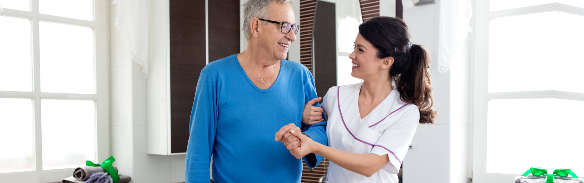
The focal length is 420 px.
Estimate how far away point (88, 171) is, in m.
2.195
